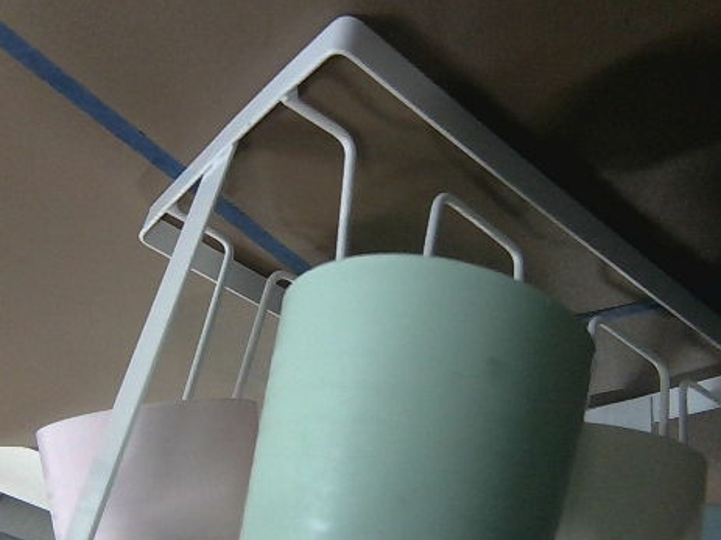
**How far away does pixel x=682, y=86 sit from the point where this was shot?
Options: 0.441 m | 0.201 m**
0.201 m

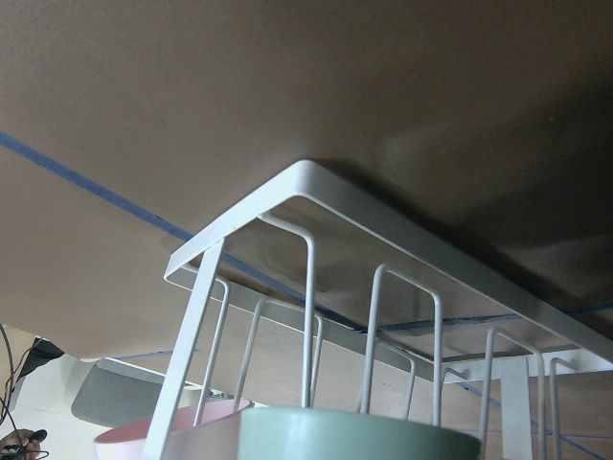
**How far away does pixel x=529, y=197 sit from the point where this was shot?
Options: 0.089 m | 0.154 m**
0.154 m

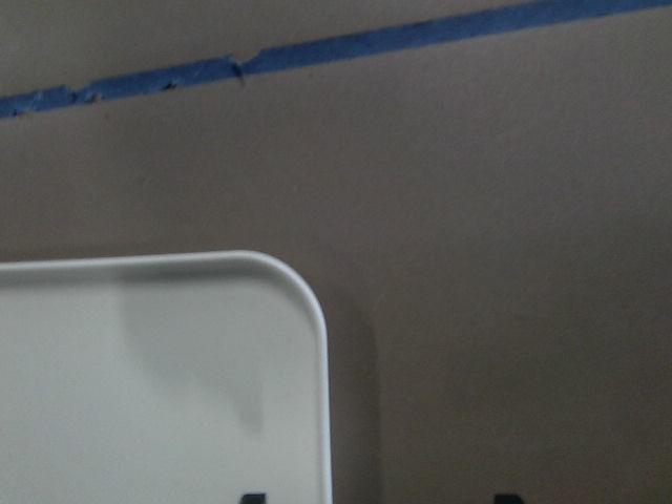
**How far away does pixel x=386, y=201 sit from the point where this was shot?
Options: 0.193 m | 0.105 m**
0.193 m

